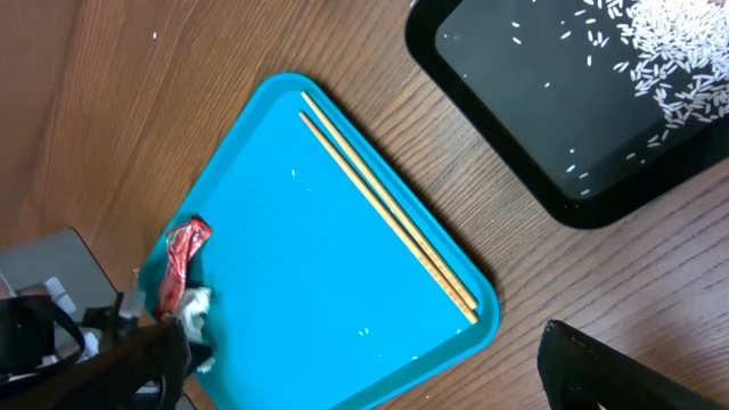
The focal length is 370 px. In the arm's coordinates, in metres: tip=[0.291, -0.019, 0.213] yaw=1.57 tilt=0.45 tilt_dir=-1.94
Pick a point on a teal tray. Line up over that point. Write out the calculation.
Teal tray: at (335, 325)
Going straight down, the gripper lands at: (480, 178)
Offset right in the image ~ -0.132 m
Offset up in the image ~ -0.169 m
Image right, in the arm's axes = (cos(yaw), sin(yaw)) = (cos(1.57), sin(1.57)) = (0.001, 1.000)
Image up, in the arm's axes = (-sin(yaw), cos(yaw)) = (-1.000, 0.001)
Move = offset right * image right + offset up * image up = -0.132 * (0.001, 1.000) + (-0.169) * (-1.000, 0.001) = (0.169, -0.132) m
Goal = tip + move = (0.291, -0.019) + (0.169, -0.132) = (0.460, -0.151) m
Length of the move = sqrt(0.169**2 + (-0.132)**2) = 0.214 m
Lined up before moving (within 0.02 m)? 0.214 >= 0.02, so no
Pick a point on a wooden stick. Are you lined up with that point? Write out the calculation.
Wooden stick: at (360, 165)
Going straight down, the gripper lands at: (480, 178)
Offset right in the image ~ -0.102 m
Offset up in the image ~ 0.003 m
Image right, in the arm's axes = (cos(yaw), sin(yaw)) = (cos(1.57), sin(1.57)) = (0.001, 1.000)
Image up, in the arm's axes = (-sin(yaw), cos(yaw)) = (-1.000, 0.001)
Move = offset right * image right + offset up * image up = -0.102 * (0.001, 1.000) + 0.003 * (-1.000, 0.001) = (-0.003, -0.102) m
Goal = tip + move = (0.291, -0.019) + (-0.003, -0.102) = (0.288, -0.121) m
Length of the move = sqrt((-0.003)**2 + (-0.102)**2) = 0.102 m
Lined up (within 0.02 m)? 0.102 >= 0.02, so no
